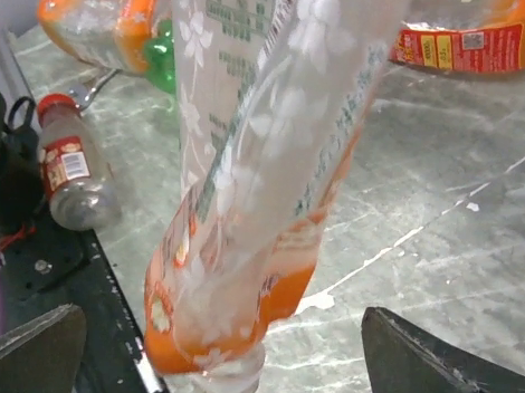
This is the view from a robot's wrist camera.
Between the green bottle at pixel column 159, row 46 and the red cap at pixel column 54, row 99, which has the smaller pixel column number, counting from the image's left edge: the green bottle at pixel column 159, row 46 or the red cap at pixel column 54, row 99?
the red cap

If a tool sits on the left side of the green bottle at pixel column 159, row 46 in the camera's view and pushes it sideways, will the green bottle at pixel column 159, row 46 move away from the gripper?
no

